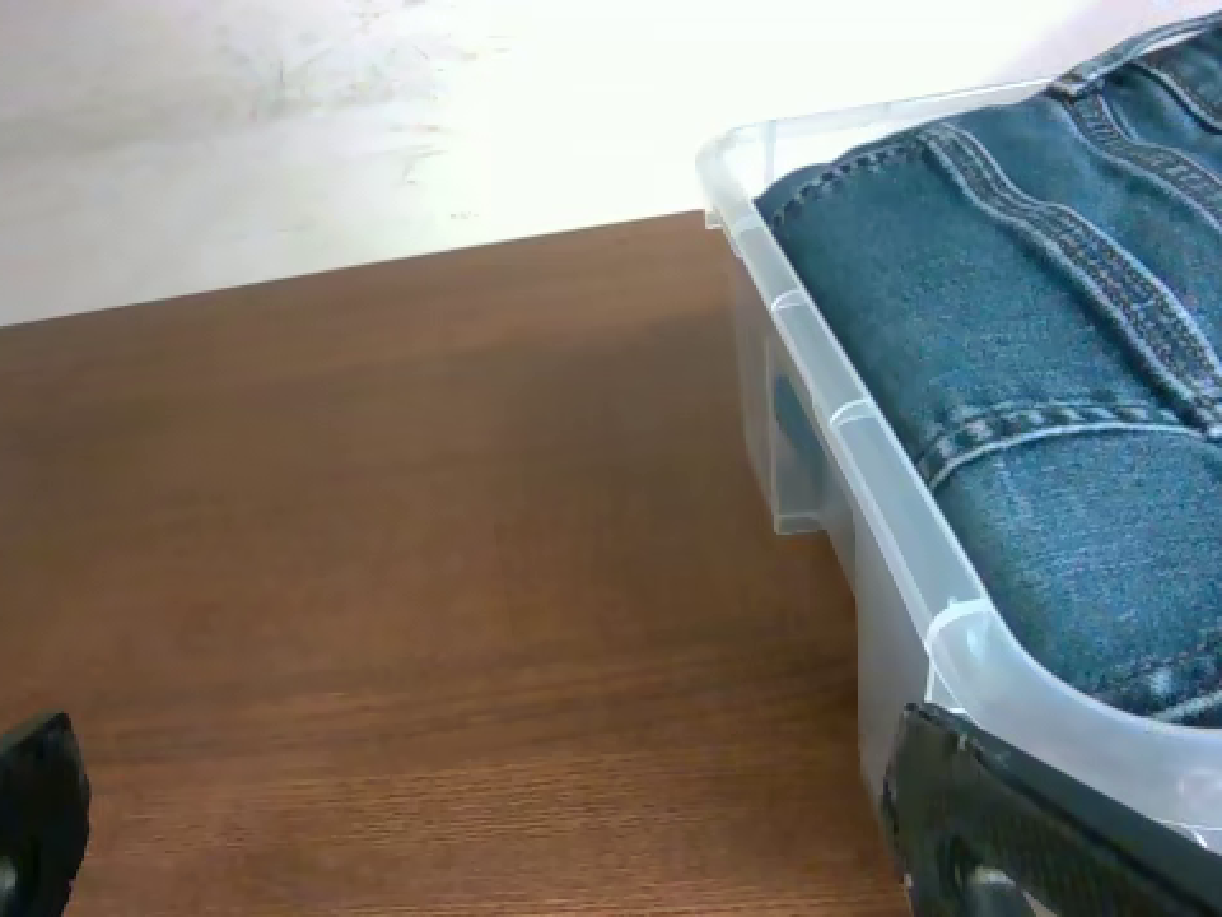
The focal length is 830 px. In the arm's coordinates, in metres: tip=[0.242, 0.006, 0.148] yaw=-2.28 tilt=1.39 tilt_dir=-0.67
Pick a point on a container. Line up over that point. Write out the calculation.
Container: pixel (1213, 780)
Where the gripper would land: below the picture
Error right in the picture ~ 0.090 m
Error up in the picture ~ 0.005 m
Picture right, in the arm's axes = (cos(yaw), sin(yaw)) = (cos(-2.28), sin(-2.28)) = (-0.651, -0.759)
Picture up, in the arm's axes = (-sin(yaw), cos(yaw)) = (0.759, -0.651)
Move = error right * picture right + error up * picture up = 0.090 * (-0.651, -0.759) + 0.005 * (0.759, -0.651) = (-0.055, -0.072) m
Target = tip + move = (0.242, 0.006) + (-0.055, -0.072) = (0.187, -0.066) m
Length of the move = sqrt((-0.055)**2 + (-0.072)**2) = 0.091 m
Lined up before moving (within 0.02 m)? 0.091 >= 0.02, so no
